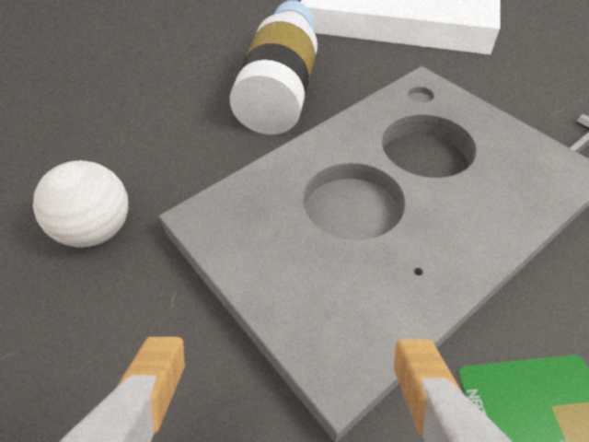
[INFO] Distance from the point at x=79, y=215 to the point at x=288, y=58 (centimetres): 14.7
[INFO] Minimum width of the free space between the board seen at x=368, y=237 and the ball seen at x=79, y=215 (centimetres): 1.6
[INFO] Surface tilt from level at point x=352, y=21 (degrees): 90
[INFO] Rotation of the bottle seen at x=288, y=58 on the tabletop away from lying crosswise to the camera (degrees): 80
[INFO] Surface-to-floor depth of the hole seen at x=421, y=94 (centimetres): 0.5
